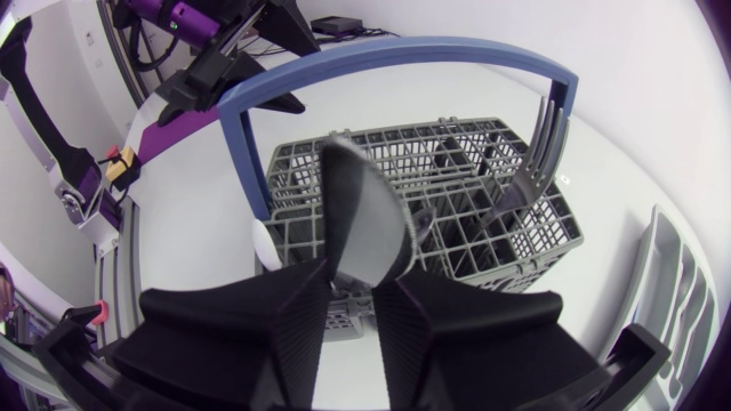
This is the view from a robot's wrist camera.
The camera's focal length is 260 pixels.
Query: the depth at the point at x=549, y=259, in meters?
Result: roughly 0.134m
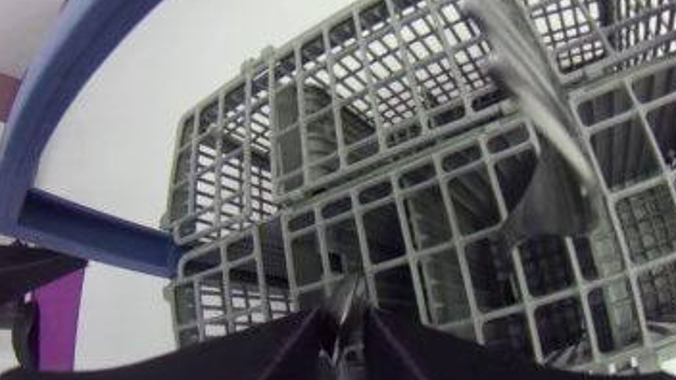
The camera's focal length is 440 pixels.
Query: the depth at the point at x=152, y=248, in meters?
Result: roughly 0.166m
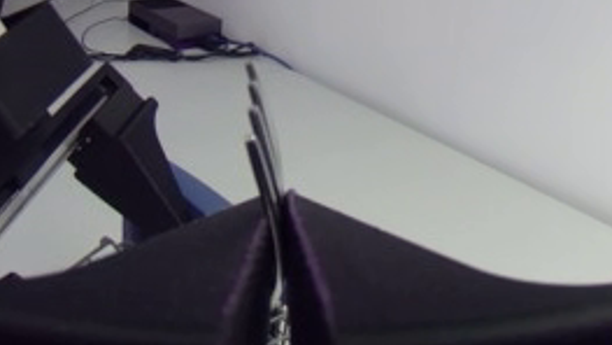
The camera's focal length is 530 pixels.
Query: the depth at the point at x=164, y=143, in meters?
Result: roughly 0.731m
